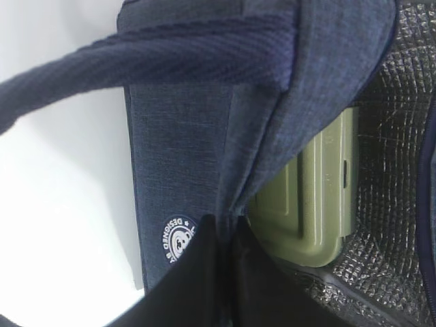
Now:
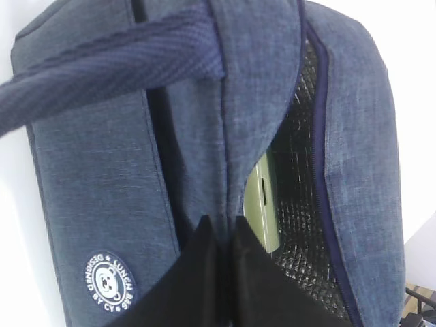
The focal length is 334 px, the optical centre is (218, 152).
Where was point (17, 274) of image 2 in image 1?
[100, 226]
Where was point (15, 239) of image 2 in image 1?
[102, 194]
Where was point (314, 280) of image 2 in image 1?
[384, 271]
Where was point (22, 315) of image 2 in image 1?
[100, 265]
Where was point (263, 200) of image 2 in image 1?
[342, 185]
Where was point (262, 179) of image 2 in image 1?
[345, 161]
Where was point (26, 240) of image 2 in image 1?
[111, 196]
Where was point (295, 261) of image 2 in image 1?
[366, 249]
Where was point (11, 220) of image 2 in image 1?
[100, 176]
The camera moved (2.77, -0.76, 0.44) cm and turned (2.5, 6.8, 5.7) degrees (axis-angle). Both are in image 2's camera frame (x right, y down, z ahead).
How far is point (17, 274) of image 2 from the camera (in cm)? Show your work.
Match in image 1: (100, 226)
Lens distortion: small
Corrected for the turn = (100, 226) rotated by (-2.5, -6.8, -5.7) degrees = (61, 260)
Parallax in x = 61 - 17 = 44 px
Pixels from centre = 61 - 218 = -157 px
Depth = (focal length * move right - pixels from centre * move ahead) / parallax = (334 * 2.77 - (-157) * 0.44) / 44 = (925.18 - (-69.08)) / 44 = 994.26 / 44 = 22.6 cm
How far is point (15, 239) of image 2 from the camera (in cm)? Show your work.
Match in image 1: (102, 194)
Lens distortion: small
Corrected for the turn = (102, 194) rotated by (-2.5, -6.8, -5.7) degrees = (60, 225)
Parallax in x = 60 - 15 = 45 px
Pixels from centre = 60 - 218 = -158 px
Depth = (focal length * move right - pixels from centre * move ahead) / parallax = (334 * 2.77 - (-158) * 0.44) / 45 = (925.18 - (-69.52)) / 45 = 994.7 / 45 = 22.1 cm
